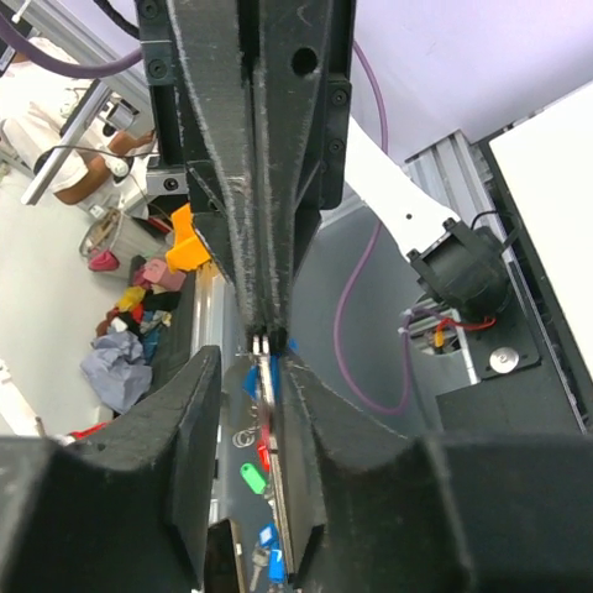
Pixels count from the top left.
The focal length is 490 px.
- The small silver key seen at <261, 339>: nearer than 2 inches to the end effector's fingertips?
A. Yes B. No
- A
